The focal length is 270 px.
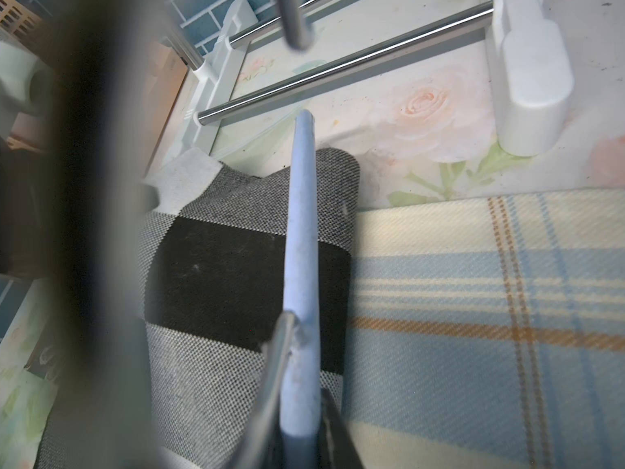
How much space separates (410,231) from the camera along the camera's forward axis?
0.678 feet

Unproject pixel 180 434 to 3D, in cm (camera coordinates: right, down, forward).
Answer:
(-8.8, 12.3, 17.1)

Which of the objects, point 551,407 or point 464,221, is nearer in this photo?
point 551,407

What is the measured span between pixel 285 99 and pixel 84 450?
41.4cm

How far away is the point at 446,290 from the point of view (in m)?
0.179

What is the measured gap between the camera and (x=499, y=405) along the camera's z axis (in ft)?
0.463

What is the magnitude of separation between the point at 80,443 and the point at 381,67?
0.457m

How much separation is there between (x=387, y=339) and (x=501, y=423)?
0.066 meters

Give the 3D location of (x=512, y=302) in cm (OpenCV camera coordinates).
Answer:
(10.9, 3.5, 15.9)

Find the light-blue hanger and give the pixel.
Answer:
[301, 244]

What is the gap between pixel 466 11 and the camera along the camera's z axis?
0.256m

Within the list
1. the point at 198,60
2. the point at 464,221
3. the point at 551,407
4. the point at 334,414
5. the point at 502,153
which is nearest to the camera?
the point at 334,414

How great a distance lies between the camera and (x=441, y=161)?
0.240m

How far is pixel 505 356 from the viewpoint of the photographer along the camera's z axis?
5.87 inches

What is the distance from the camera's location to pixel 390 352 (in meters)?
0.180

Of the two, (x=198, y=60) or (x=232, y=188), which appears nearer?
(x=232, y=188)

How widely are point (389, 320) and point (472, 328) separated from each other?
47 mm

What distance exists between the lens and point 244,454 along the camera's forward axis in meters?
0.062
